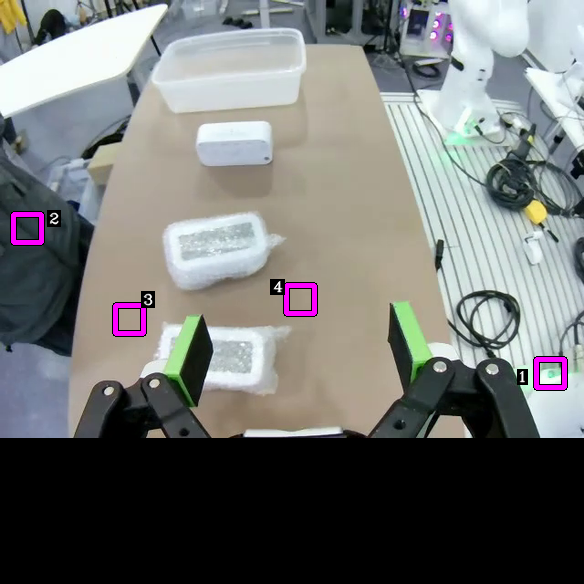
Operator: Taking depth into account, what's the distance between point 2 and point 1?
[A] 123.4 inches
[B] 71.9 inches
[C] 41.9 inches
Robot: C
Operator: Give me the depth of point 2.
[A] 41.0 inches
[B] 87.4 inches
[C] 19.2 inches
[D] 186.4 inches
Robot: C
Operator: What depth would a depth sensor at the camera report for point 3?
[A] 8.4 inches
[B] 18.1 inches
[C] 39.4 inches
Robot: B
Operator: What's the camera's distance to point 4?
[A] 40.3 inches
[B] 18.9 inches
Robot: B
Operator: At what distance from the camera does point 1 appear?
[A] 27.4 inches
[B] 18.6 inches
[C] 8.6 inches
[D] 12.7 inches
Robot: B
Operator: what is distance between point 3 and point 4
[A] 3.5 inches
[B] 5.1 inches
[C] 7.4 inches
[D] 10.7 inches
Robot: D
